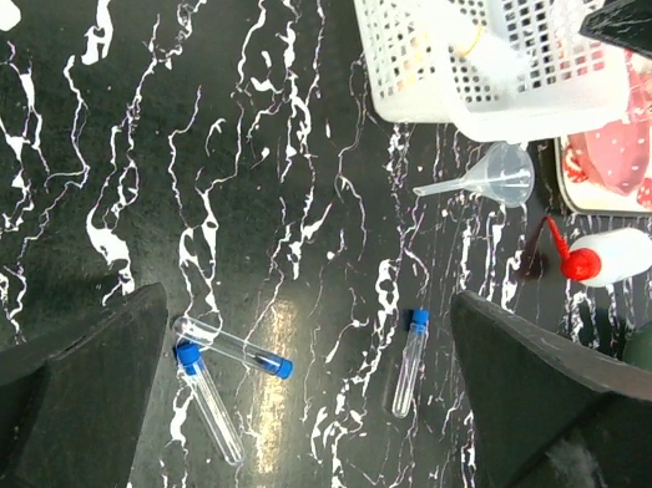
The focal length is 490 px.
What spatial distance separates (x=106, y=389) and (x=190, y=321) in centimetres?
19.7

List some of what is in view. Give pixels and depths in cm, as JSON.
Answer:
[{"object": "funnel", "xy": [503, 174], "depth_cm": 43.7}]

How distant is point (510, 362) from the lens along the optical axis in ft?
0.354

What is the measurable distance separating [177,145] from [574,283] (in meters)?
0.486

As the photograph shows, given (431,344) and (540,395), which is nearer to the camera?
(540,395)

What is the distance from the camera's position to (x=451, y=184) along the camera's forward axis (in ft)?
1.415

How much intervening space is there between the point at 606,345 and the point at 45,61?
66.1 cm

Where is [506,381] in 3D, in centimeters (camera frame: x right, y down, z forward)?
(4.1, 3.1, 11.0)

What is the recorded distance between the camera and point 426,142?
43.6cm

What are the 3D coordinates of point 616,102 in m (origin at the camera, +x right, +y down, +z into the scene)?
(0.262, -0.128, 0.437)

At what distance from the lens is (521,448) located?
102mm

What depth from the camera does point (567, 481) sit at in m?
0.085

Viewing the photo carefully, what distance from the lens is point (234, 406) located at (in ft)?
1.042

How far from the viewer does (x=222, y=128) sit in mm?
319

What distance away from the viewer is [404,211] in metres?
0.416

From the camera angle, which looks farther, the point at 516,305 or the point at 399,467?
the point at 516,305

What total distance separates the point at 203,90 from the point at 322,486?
29.0 cm

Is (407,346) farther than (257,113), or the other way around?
(407,346)
